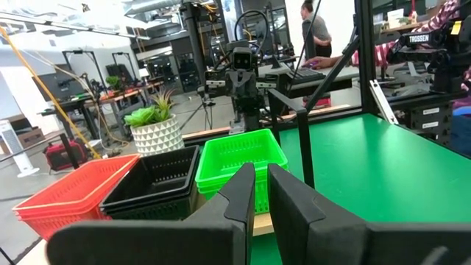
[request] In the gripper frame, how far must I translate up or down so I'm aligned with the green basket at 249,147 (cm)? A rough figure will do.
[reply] down by 11
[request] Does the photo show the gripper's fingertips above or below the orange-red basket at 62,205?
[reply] above
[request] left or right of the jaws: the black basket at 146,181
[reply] left
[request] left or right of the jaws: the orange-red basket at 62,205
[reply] left
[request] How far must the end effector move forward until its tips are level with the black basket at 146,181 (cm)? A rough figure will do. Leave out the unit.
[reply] 28
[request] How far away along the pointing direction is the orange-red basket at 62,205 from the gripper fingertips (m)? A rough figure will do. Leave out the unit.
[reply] 0.16
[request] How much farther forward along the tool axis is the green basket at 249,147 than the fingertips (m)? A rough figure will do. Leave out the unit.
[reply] 0.30
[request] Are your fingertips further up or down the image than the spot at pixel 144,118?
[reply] down
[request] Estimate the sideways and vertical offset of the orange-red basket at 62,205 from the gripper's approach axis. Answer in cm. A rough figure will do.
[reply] left by 23 and down by 13
